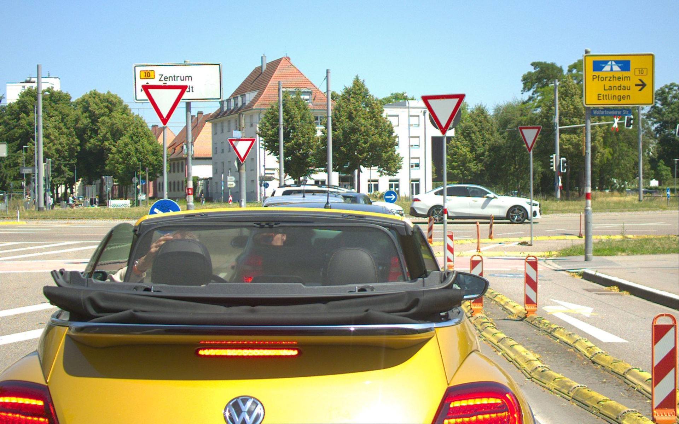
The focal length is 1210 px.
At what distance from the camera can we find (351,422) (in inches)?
131

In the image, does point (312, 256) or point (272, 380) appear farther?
point (312, 256)

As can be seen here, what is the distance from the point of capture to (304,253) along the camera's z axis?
4640 millimetres

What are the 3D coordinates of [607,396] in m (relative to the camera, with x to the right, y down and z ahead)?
(2.01, 1.40, 9.03)

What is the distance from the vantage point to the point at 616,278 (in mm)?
20231

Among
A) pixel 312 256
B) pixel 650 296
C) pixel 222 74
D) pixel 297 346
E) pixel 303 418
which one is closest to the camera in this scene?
pixel 303 418

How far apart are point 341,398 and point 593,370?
738 cm

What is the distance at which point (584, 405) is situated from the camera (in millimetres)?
8675

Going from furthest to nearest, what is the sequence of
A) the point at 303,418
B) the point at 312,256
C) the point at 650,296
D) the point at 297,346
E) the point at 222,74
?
1. the point at 222,74
2. the point at 650,296
3. the point at 312,256
4. the point at 297,346
5. the point at 303,418

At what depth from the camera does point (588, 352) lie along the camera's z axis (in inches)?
453

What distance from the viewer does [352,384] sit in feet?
11.3

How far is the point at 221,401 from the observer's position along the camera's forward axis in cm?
337

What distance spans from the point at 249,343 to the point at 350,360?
321 mm

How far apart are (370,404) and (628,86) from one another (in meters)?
23.2

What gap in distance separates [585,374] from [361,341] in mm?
7064

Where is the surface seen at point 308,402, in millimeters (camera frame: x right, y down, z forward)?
(-79, 535, 3334)

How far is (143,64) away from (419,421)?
2234cm

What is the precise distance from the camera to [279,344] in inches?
140

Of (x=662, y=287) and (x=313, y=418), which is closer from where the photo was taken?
(x=313, y=418)

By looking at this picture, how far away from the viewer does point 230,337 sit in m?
3.60

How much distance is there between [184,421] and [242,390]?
0.61 ft

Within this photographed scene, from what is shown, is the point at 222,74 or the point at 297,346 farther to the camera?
the point at 222,74

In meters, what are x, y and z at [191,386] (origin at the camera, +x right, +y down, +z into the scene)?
(-0.41, 0.50, 3.40)
